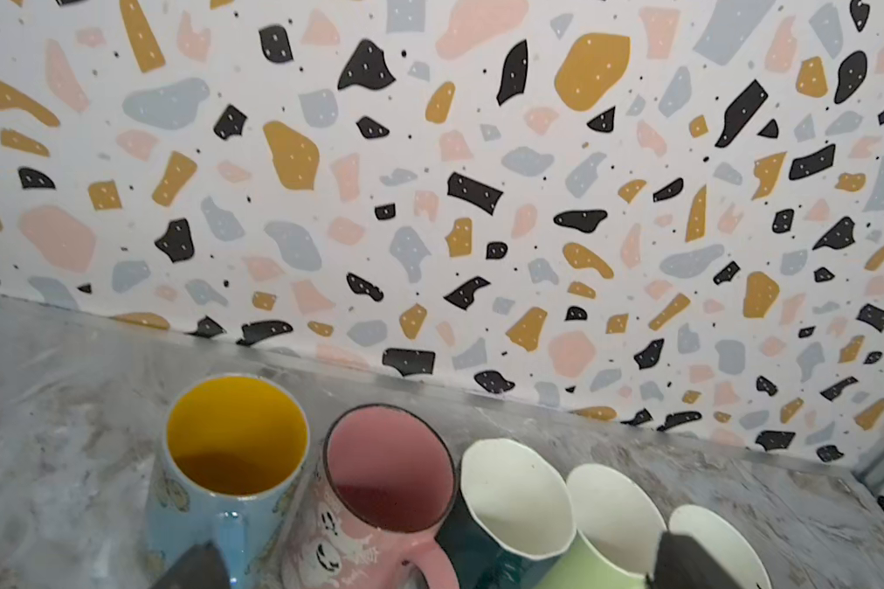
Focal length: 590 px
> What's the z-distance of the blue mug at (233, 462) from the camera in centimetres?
39.4
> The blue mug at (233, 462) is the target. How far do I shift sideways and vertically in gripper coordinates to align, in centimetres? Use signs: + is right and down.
[-13.7, 21.2]
